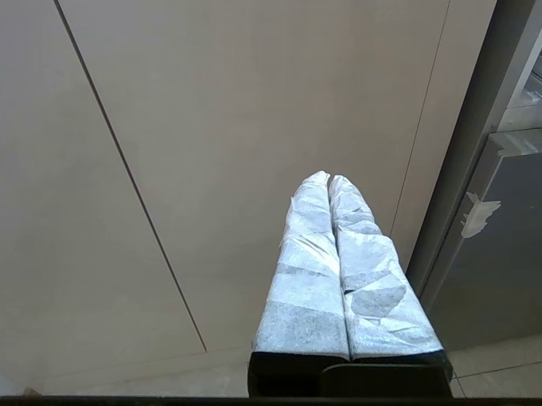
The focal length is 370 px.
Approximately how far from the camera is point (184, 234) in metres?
0.674

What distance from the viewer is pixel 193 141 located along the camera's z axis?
535 millimetres

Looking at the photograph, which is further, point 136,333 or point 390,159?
point 136,333

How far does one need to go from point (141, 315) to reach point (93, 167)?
16.87 inches

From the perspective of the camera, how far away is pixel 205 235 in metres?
0.683

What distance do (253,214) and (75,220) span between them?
0.935 feet

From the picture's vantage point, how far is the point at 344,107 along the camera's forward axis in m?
0.525

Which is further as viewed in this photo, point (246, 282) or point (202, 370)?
point (202, 370)

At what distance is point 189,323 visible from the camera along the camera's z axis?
90.4 cm

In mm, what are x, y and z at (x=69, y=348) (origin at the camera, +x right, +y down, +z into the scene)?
(-480, 346, 908)

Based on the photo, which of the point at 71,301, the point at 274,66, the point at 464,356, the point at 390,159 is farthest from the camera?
the point at 464,356

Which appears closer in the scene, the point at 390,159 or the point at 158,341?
the point at 390,159

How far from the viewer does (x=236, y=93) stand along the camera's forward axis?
19.24 inches

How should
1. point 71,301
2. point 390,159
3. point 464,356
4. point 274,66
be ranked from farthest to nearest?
1. point 464,356
2. point 71,301
3. point 390,159
4. point 274,66

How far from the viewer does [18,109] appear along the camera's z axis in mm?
469

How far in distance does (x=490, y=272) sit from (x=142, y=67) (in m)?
0.752

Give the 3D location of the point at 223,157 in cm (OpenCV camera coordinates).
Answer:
(-7.2, -7.0, 56.2)

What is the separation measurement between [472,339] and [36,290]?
108.5 centimetres

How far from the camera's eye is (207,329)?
941mm

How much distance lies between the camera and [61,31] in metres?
0.410

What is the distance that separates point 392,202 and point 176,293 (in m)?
0.484

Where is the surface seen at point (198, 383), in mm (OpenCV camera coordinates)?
(-208, 516, 1068)

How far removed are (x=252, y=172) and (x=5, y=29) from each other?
0.334 m
